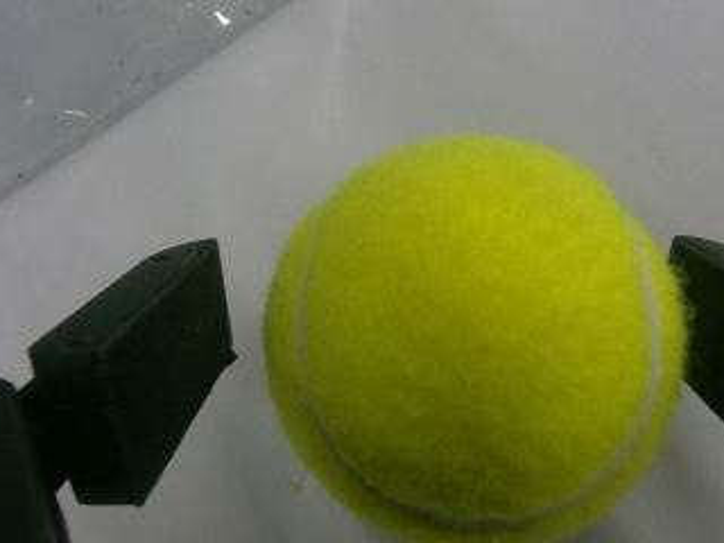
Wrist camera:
How much distance separates the camera from the ball located at (x=478, y=374)? A rough figure will do. Answer: about 6 cm
Could you work out the distance between the ball located at (x=478, y=374) and point (x=132, y=204)? A rough figure will do. Answer: about 12 cm
how far away is point (x=288, y=102) from the camera in this shot
A rough figure will do. Answer: about 14 cm
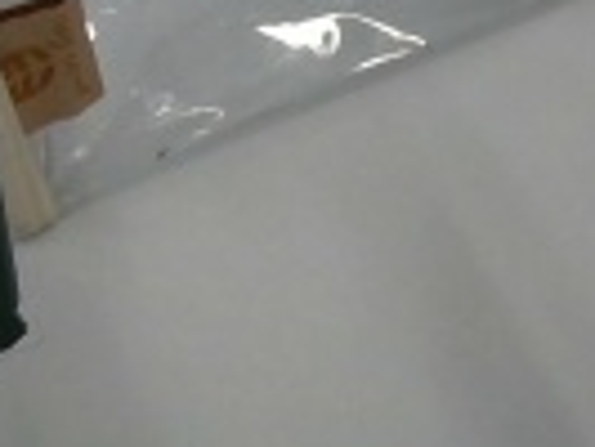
How much distance separates the camera from point (x=181, y=288)? A rough figure will do. Answer: about 21 cm
Could you work out the distance between point (x=346, y=225) and point (x=485, y=51)? A rough figure will do. Answer: about 5 cm
how far away is point (x=476, y=364) from the camera in this shot
A rough figure will do. Answer: about 19 cm
